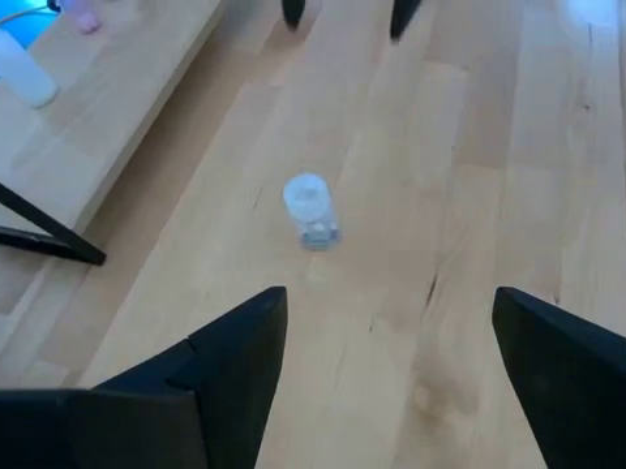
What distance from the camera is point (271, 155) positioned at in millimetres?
410

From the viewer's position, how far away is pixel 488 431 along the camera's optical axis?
0.837 feet

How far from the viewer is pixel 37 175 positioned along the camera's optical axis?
0.39 m

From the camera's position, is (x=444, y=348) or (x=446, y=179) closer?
(x=444, y=348)

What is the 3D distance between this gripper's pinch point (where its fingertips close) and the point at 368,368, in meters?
0.20

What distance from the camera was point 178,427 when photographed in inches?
2.28

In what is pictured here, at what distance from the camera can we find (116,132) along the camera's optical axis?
1.309 ft

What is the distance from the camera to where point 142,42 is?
46.5 centimetres

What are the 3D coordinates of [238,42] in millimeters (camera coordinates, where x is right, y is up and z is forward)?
(-88, 229, 513)

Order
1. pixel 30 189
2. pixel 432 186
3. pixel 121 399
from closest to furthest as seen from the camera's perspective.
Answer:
pixel 121 399 → pixel 432 186 → pixel 30 189

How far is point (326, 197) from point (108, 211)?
22.5cm

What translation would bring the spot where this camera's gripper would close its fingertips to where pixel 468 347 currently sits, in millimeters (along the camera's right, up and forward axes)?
(89, -58, 176)

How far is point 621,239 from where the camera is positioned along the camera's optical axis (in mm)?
300

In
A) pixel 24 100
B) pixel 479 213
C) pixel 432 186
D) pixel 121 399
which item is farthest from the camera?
pixel 24 100

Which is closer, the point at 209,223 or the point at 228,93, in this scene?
the point at 209,223

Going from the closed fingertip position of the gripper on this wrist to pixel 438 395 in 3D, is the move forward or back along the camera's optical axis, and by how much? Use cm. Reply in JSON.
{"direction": "forward", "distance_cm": 16.4}

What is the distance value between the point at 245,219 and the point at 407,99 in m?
0.20

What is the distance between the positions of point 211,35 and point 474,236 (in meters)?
0.40

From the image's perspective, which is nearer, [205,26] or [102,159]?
[102,159]

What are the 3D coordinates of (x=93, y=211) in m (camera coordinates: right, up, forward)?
(-0.182, 0.019, 0.368)

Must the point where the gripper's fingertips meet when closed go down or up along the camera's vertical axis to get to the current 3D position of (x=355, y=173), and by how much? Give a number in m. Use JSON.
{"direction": "up", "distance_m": 0.075}

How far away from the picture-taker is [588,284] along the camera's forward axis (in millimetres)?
288

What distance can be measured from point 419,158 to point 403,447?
0.24m

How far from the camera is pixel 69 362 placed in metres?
0.34

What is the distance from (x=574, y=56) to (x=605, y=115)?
0.277 ft

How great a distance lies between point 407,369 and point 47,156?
36.2cm

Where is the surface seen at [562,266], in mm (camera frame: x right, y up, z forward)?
(187, -24, 299)
